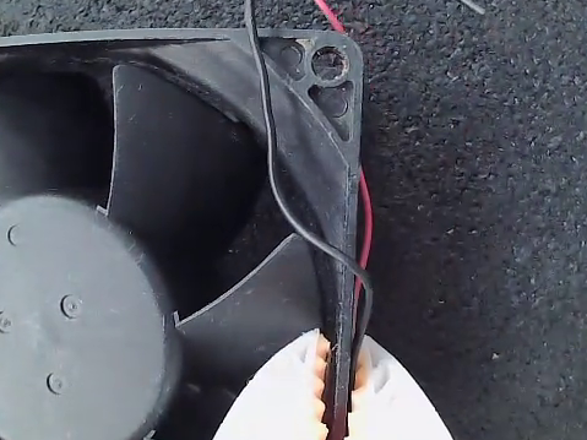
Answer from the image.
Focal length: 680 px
Determine the distance from the surface at column 472, row 98 to the surface at column 369, row 327.
Options: 4.8 cm | 7.2 cm | 3.2 cm
=> 4.8 cm
Tell me the distance between the camera and the surface at column 385, row 50.
Options: 2.9 cm | 26.0 cm | 12.4 cm | 6.0 cm
=> 12.4 cm
how far away is the surface at column 458, row 367 from the camera in this shot
Options: 29.0 cm | 12.5 cm | 19.0 cm
=> 12.5 cm
Measure the straight-line distance from the surface at column 446, row 147 to the surface at column 449, row 182.
=> 0.7 cm
What's the depth of the surface at column 369, row 327 in this frame?
Options: 5.4 cm | 12.5 cm | 8.2 cm | 3.5 cm
=> 12.5 cm
Along the viewing direction, how far away is the surface at column 574, row 315?
Options: 12.3 cm | 7.6 cm | 4.6 cm
=> 12.3 cm
Find the distance between the surface at column 472, row 98 and the camera.
Options: 17.4 cm | 12.4 cm | 24.4 cm
=> 12.4 cm
